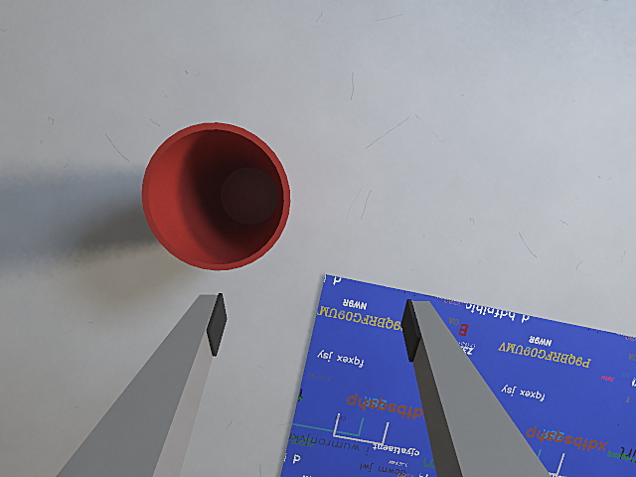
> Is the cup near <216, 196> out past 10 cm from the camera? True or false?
true
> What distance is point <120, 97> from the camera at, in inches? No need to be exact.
around 10 in
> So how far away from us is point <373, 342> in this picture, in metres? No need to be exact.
around 0.28 m
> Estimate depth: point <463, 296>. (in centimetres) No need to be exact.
around 28 cm
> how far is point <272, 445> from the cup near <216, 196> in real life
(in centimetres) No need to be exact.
around 20 cm
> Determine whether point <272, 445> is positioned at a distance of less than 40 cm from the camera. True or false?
true
